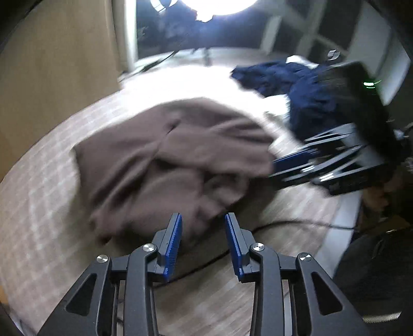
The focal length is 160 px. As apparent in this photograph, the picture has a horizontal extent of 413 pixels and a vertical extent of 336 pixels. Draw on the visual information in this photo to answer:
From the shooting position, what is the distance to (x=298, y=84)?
294 mm

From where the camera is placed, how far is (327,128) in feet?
0.784

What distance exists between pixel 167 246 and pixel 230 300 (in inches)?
5.58

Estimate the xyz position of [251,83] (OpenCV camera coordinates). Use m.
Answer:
(0.131, -0.254, 0.382)

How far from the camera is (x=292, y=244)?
18.3 centimetres

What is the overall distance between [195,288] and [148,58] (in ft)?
2.321

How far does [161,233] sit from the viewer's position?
0.088 meters

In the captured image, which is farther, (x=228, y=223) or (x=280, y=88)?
(x=280, y=88)

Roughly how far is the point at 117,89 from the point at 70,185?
12.09 inches

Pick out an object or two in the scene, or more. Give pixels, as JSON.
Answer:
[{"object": "bright round lamp", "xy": [217, 3]}]

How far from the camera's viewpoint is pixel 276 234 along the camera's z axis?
19.0 cm

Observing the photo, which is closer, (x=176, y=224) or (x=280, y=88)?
(x=176, y=224)

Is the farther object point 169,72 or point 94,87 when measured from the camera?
point 169,72

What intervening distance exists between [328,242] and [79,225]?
40.0 cm

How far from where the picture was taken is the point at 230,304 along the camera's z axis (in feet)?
0.461

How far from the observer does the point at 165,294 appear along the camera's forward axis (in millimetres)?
142

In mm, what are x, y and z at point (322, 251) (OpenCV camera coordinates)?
(188, 124, 176)

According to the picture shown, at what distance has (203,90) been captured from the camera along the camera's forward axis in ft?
1.254
